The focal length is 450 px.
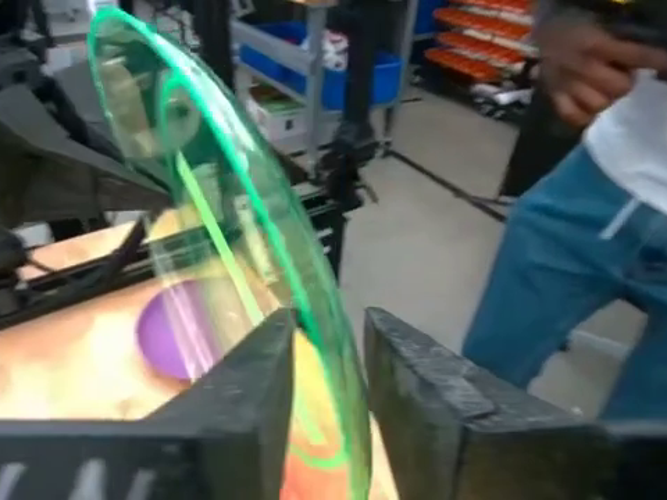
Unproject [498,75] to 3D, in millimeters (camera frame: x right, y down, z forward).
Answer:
(1490, -1593, 4249)

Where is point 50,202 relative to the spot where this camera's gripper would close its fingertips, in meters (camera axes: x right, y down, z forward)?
(-0.125, -0.041, 0.077)

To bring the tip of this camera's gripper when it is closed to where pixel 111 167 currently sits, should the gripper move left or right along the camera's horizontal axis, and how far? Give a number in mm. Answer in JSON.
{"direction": "left", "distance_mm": 91}

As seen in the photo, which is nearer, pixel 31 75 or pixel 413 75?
pixel 31 75

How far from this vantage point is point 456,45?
460.0 centimetres

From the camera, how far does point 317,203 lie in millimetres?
911

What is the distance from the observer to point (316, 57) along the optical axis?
2.353 m

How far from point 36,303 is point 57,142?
57.9 centimetres

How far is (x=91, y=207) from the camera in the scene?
0.606ft

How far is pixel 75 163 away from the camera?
17.4cm

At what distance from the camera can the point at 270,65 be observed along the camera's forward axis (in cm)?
279.5

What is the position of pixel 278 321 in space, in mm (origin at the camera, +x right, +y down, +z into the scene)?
(-12, 15, 94)

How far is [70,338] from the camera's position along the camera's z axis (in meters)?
0.609

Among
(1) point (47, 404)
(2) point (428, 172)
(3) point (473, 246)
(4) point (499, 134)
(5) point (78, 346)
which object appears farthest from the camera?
(4) point (499, 134)

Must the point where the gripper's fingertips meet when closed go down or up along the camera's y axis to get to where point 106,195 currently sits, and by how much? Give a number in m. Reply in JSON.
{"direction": "up", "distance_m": 0.043}

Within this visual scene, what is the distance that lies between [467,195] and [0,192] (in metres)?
2.943

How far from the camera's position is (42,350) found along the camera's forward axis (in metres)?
0.587

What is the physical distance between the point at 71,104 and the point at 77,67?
2.3cm

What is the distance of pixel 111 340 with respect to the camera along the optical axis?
61.4 cm

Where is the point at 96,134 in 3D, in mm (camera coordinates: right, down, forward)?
(-104, -51, 188)

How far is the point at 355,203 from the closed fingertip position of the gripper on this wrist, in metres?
0.809

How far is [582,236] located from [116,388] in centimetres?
65.2

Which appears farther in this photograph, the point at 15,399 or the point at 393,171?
the point at 393,171

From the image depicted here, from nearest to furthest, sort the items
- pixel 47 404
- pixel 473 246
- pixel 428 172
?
pixel 47 404 < pixel 473 246 < pixel 428 172

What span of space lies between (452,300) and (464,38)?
340.4 centimetres

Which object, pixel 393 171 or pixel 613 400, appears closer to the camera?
pixel 613 400

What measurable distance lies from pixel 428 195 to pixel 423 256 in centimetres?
66.2
